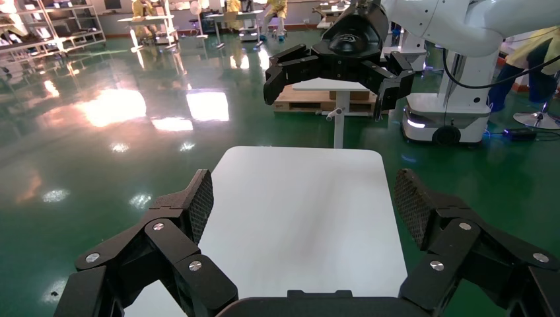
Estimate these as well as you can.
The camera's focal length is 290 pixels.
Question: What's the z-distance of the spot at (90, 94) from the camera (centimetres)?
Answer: 325.7

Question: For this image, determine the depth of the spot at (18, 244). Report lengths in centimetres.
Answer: 147.7

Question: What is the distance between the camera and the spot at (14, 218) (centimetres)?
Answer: 163.5

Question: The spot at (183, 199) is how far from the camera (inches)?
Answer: 5.0

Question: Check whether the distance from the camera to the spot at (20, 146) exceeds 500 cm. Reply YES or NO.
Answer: NO.

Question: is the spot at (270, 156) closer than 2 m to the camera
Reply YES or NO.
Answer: YES.

